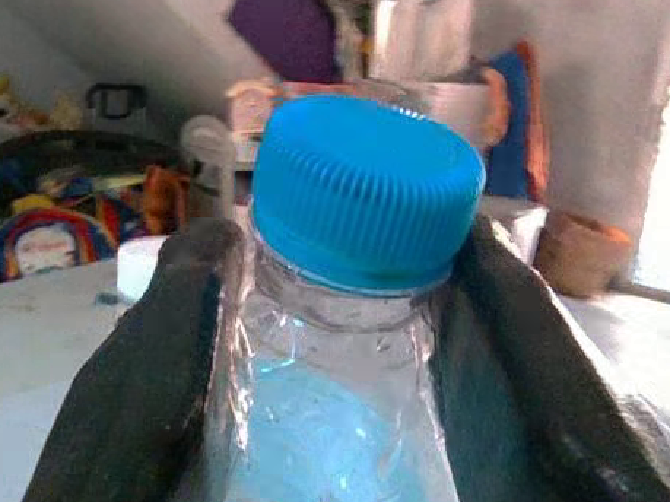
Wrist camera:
Input: ok so the spot at (127,348) and the spot at (389,331), which one is further away from the camera in this shot
Answer in a sentence.
Output: The spot at (389,331) is deeper.
Input: ok so the spot at (324,377) and the spot at (307,188), which one is further away from the camera in this shot
Answer in a sentence.
Output: The spot at (324,377) is deeper.
Input: Could you tell me how far apart the spot at (231,232) and the spot at (324,377) really are, in cm? Tell me briefly.
Output: Close to 2.6 cm.
Input: Work out how far the spot at (127,348) is from the spot at (307,188). Answer in cm. Tell me briefly.
Output: Around 2.8 cm, point to point.
Input: What depth would a depth sensor at the camera report for the spot at (231,232), in cm? Answer in a sentence.
Output: Its depth is about 8.6 cm.
Input: Please estimate how far the spot at (372,321) lies from the spot at (318,339). Answer in cm. Tell me briefly.
Output: Roughly 0.9 cm in a straight line.
